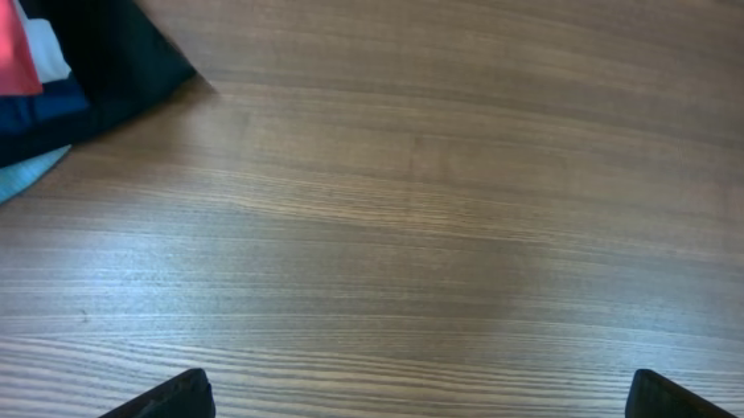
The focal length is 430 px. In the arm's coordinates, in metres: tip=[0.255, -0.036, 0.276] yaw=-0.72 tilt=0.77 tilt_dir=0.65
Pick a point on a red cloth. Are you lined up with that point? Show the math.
Red cloth: pixel (24, 87)
Where the gripper would land, going straight down: (357, 375)
Error right in the picture ≈ -0.233 m
Error up in the picture ≈ 0.180 m
Picture right, in the arm's axes = (cos(yaw), sin(yaw)) = (cos(-0.72), sin(-0.72)) = (0.752, -0.659)
Picture up, in the arm's axes = (-sin(yaw), cos(yaw)) = (0.659, 0.752)
Move = error right · picture right + error up · picture up = -0.233 · (0.752, -0.659) + 0.180 · (0.659, 0.752) = (-0.057, 0.289) m
Goal = tip + move = (0.255, -0.036) + (-0.057, 0.289) = (0.198, 0.253) m
Distance to move = √((-0.057)² + 0.289²) = 0.295 m
Lined up (within 0.02 m)? 0.295 ≥ 0.02, so no
